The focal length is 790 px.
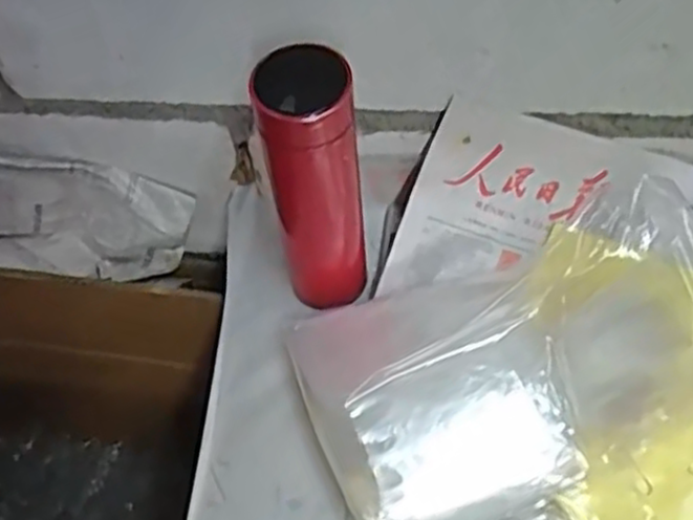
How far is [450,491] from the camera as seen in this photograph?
531 millimetres

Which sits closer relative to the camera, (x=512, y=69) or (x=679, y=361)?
(x=679, y=361)

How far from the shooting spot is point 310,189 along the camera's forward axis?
54.3 centimetres

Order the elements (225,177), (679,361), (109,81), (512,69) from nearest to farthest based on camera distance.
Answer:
1. (679,361)
2. (512,69)
3. (109,81)
4. (225,177)

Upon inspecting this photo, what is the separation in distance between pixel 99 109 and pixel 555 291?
40.2 centimetres

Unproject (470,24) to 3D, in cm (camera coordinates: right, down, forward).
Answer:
(8.6, -16.4, 55.4)

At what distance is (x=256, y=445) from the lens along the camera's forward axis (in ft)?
1.93

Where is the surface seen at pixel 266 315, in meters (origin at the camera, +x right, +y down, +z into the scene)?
(-0.067, 0.046, 0.657)

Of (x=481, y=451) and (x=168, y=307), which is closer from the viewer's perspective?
(x=481, y=451)

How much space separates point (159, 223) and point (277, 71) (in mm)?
297

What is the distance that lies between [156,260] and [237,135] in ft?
0.64

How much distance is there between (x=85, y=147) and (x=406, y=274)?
0.31 meters

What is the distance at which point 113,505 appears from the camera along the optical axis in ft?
3.29

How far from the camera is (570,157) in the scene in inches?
24.86

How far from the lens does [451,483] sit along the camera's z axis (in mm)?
531

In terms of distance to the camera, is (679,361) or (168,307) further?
(168,307)

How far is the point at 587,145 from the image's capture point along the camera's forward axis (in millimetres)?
627

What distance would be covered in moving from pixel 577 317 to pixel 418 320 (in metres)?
0.11

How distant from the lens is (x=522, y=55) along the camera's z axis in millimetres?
565

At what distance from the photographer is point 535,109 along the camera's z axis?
23.77 inches

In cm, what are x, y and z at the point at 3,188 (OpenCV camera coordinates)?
(-31.9, -6.7, 71.5)

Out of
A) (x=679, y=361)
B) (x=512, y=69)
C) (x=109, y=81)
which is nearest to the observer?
(x=679, y=361)

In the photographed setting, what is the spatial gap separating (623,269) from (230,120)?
329 millimetres
